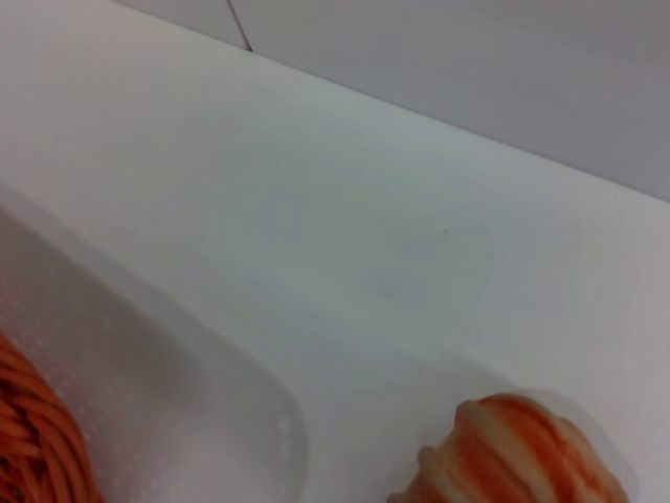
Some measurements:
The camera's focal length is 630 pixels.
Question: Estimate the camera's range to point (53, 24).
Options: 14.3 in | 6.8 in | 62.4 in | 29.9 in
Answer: 14.3 in

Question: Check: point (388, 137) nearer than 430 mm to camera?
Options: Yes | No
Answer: Yes

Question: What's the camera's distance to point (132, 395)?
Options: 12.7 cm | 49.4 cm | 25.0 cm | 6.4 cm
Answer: 25.0 cm

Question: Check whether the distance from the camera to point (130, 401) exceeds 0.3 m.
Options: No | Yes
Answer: No

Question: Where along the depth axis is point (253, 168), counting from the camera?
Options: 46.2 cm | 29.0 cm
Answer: 29.0 cm

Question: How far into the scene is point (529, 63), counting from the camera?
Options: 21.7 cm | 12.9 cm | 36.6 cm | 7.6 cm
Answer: 21.7 cm

